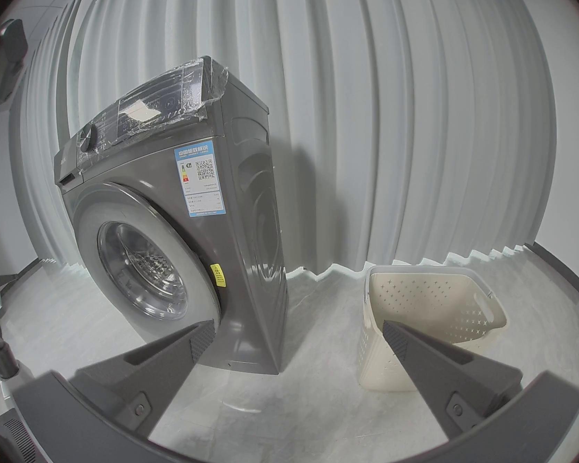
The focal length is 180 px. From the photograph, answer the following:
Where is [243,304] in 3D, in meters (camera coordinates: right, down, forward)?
(-0.099, 0.155, 0.364)

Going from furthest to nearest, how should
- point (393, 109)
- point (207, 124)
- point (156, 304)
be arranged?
point (393, 109) → point (156, 304) → point (207, 124)

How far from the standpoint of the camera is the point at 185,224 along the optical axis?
290 millimetres

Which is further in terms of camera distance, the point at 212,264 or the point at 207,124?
the point at 212,264

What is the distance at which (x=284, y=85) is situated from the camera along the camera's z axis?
2.145 ft

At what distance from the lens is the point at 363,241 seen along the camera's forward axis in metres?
0.910

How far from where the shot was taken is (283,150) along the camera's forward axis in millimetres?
767

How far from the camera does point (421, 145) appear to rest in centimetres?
68.2

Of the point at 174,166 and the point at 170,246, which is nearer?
the point at 174,166

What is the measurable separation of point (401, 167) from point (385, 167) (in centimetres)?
7.7

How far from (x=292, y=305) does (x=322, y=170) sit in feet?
2.163

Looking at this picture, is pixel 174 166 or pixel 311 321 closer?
pixel 174 166

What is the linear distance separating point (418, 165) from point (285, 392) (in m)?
1.111

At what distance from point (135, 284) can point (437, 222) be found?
1414 mm

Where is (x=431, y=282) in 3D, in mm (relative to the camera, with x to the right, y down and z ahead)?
(464, 168, 477)

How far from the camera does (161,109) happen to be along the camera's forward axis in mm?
199

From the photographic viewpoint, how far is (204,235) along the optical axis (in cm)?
29.6

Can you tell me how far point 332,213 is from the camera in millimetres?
890

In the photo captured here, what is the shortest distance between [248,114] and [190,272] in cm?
35.2

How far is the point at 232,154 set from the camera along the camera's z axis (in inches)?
10.79

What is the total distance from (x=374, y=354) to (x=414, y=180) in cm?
80.7

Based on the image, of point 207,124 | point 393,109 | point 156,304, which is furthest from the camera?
point 393,109

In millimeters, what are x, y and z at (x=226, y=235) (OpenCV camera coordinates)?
(-105, 7, 293)
